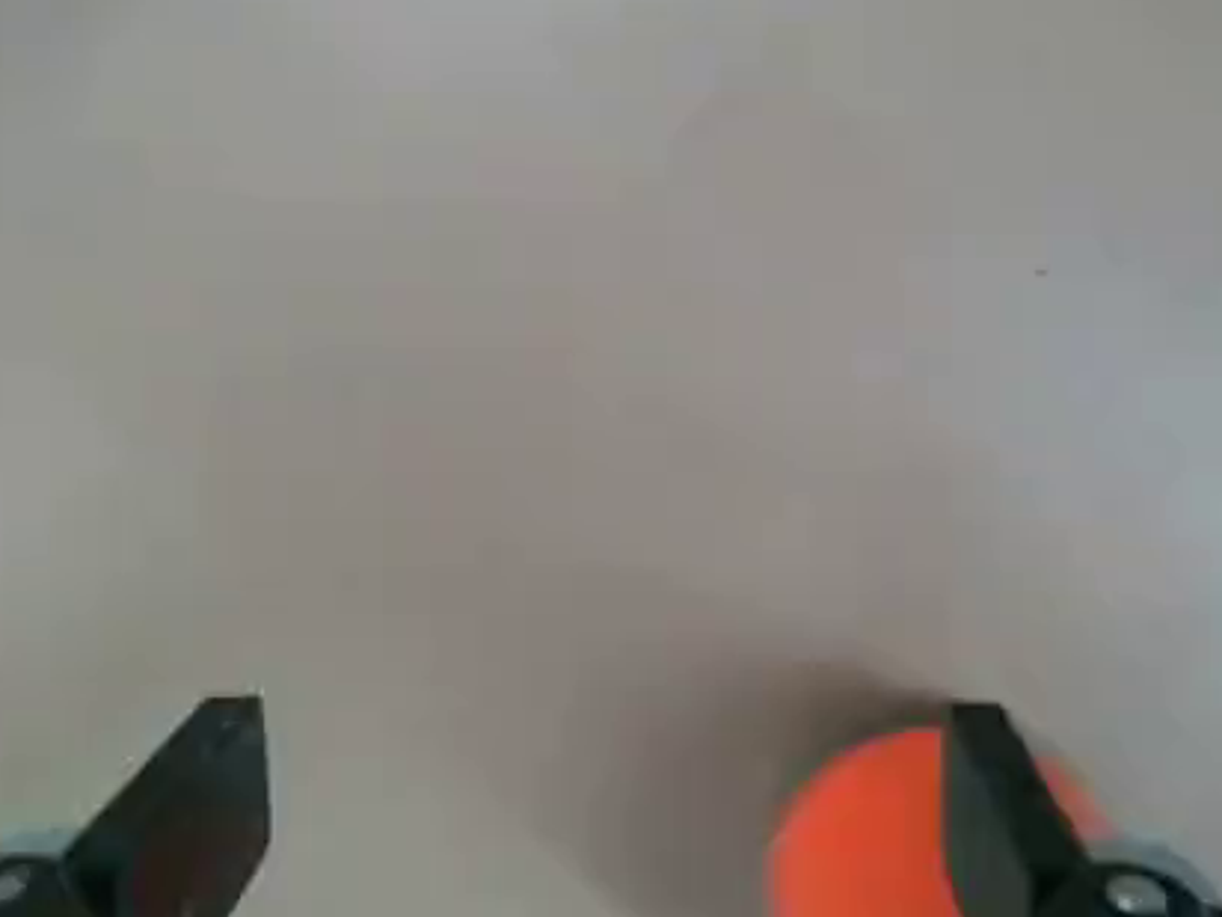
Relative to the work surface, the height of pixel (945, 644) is 0.0 centimetres.
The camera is 60.2 centimetres above the work surface.
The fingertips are 45.8 centimetres off the work surface.
